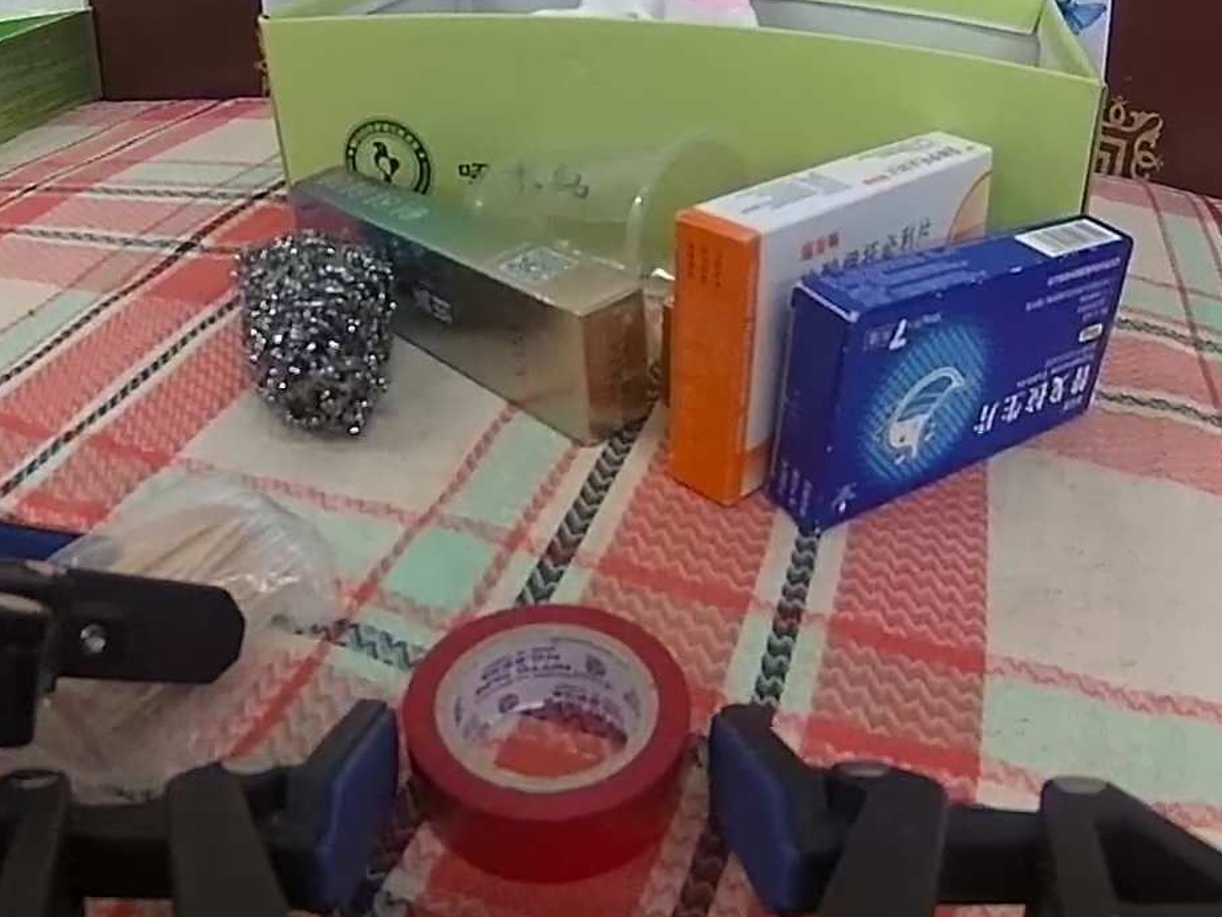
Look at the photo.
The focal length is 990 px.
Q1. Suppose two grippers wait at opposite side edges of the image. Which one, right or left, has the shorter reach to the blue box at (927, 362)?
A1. right

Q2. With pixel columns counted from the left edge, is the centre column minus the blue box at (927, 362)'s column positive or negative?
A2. negative

